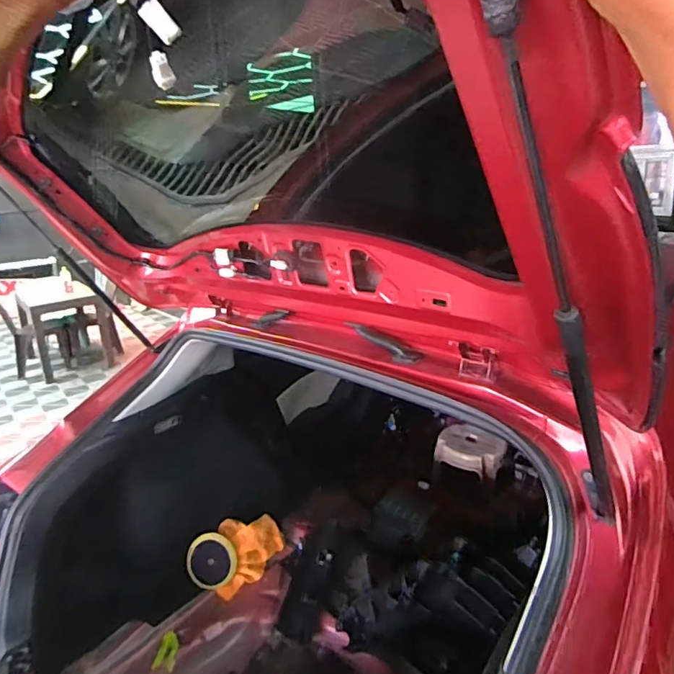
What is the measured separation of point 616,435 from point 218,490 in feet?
4.057

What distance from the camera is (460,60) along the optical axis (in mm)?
323

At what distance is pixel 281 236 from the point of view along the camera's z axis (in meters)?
0.954

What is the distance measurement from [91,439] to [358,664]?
880mm

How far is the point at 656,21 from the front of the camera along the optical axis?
0.160m

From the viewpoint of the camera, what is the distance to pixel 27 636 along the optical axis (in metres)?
1.209

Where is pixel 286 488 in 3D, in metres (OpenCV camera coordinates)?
(-0.184, 0.554, 1.879)

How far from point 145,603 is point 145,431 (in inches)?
21.06

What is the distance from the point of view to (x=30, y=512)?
1244mm

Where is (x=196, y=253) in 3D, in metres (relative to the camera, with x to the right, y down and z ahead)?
(-0.332, -0.200, 1.172)

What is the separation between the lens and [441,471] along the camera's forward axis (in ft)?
7.809

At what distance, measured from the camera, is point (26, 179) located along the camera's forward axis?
1068mm

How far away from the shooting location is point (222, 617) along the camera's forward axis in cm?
147.6

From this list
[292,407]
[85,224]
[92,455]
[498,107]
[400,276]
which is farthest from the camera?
[292,407]

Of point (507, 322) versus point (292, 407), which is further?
point (292, 407)

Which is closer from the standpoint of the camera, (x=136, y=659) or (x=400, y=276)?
(x=400, y=276)

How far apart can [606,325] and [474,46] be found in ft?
0.955

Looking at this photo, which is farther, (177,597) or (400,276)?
(177,597)

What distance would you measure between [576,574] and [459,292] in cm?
39.6

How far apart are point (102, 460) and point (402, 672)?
908 millimetres

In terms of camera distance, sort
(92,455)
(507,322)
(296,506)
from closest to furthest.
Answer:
1. (507,322)
2. (92,455)
3. (296,506)

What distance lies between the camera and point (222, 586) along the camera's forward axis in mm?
1521

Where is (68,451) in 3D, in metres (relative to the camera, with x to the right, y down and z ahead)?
(-0.681, 0.287, 1.288)
